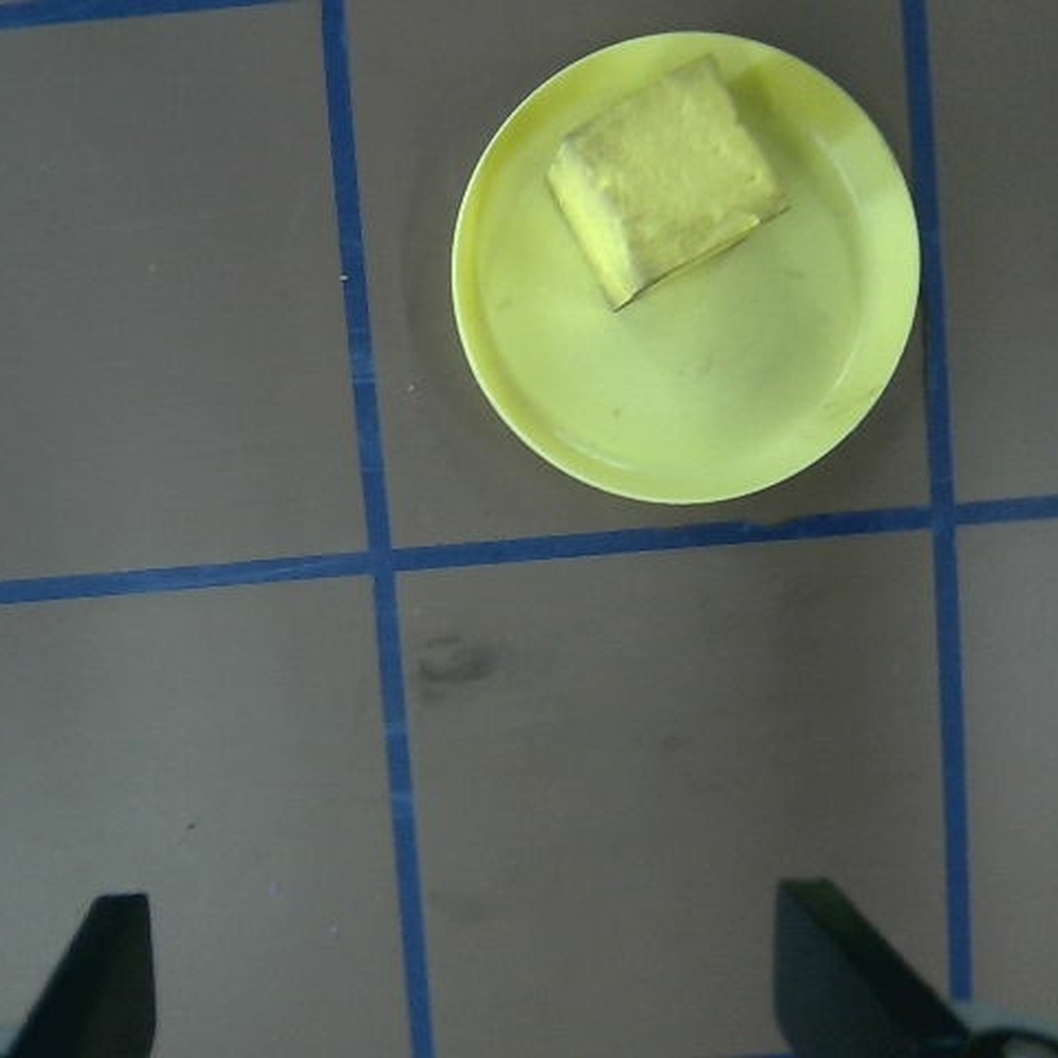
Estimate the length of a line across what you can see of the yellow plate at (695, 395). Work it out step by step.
Real size ≈ 18.8 cm
Opposite edges: (452, 267), (918, 267)
Size in the image = 918 − 452 = 466 px
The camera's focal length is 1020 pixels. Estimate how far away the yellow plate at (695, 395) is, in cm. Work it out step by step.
Depth = focal length × real size ÷ size in the image = 1020 × 18.8 ÷ 466 = 41.2 cm
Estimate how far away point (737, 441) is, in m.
0.426
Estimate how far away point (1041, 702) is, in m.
0.439
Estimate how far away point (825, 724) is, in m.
0.440
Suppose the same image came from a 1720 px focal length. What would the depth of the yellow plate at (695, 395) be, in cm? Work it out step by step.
Depth = focal length × real size ÷ size in the image = 1720 × 18.8 ÷ 466 = 69.4 cm
